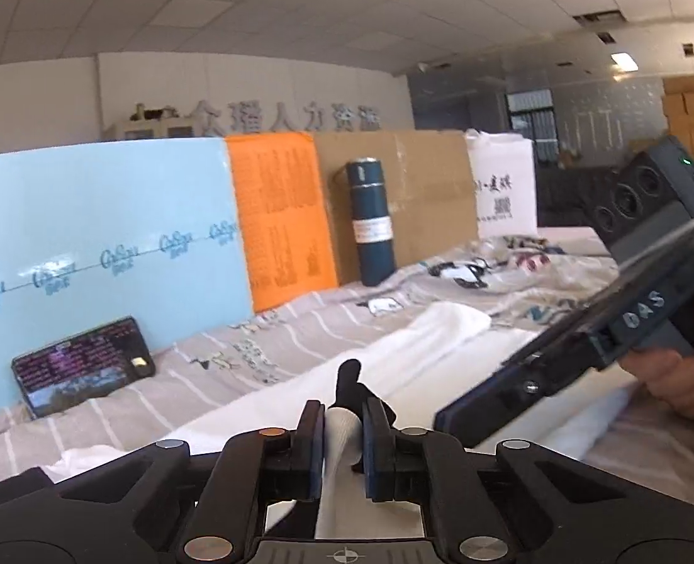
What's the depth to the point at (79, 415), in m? About 0.37m from the camera.
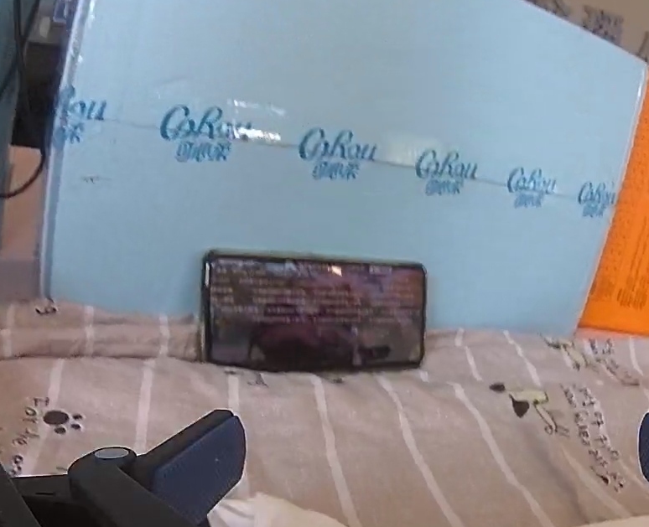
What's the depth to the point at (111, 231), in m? About 0.35m from the camera.
